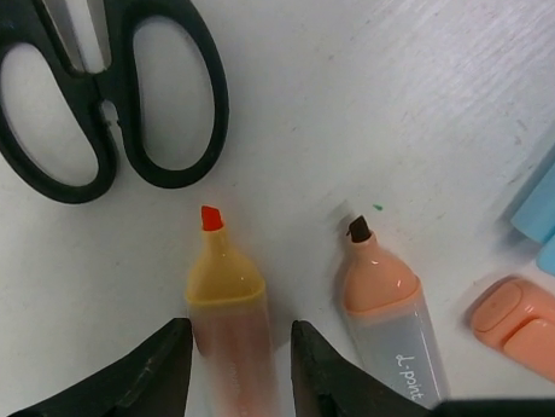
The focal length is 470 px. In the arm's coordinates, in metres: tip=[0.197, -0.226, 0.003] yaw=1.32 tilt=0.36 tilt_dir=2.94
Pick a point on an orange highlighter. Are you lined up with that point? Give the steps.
Orange highlighter: pixel (226, 299)
Going straight down, the gripper lands at: (239, 327)
Offset right in the image ≈ -0.003 m
Offset up in the image ≈ 0.017 m
Image right, in the arm's axes = (cos(yaw), sin(yaw)) = (cos(1.32), sin(1.32)) = (0.248, 0.969)
Image up, in the arm's axes = (-sin(yaw), cos(yaw)) = (-0.969, 0.248)
Move = offset right · image right + offset up · image up = -0.003 · (0.248, 0.969) + 0.017 · (-0.969, 0.248) = (-0.017, 0.001) m
Target = tip + move = (0.197, -0.226) + (-0.017, 0.001) = (0.180, -0.225) m
Distance to move = √((-0.017)² + 0.001²) = 0.017 m
Lined up (within 0.02 m)? 0.017 < 0.02, so yes
